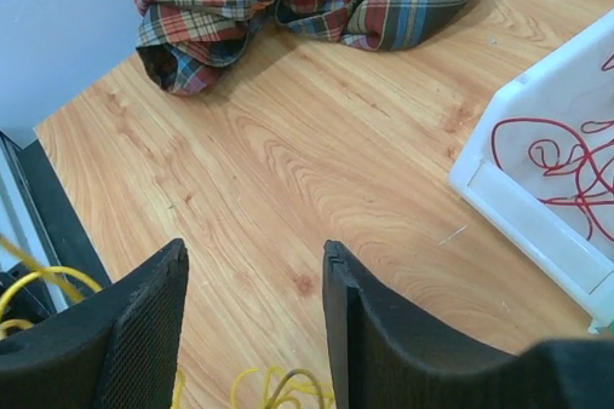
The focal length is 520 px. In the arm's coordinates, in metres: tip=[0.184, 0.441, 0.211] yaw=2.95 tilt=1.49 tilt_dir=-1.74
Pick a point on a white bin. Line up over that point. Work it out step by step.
White bin: at (604, 272)
Spot straight below the gripper: (371, 407)
Offset right in the image ≈ 0.130 m
Offset up in the image ≈ 0.045 m
Image right, in the arm's axes = (cos(yaw), sin(yaw)) = (cos(2.95), sin(2.95)) = (-0.982, 0.190)
Image up, in the arm's axes = (-sin(yaw), cos(yaw)) = (-0.190, -0.982)
Move = offset right × image right + offset up × image up = 0.130 × (-0.982, 0.190) + 0.045 × (-0.190, -0.982) = (-0.136, -0.019) m
New position = tip + move = (0.184, 0.441) + (-0.136, -0.019) = (0.048, 0.422) m
Length of the move = √((-0.136)² + (-0.019)²) = 0.137 m
Already lined up (within 0.02 m)? 0.137 ≥ 0.02, so no
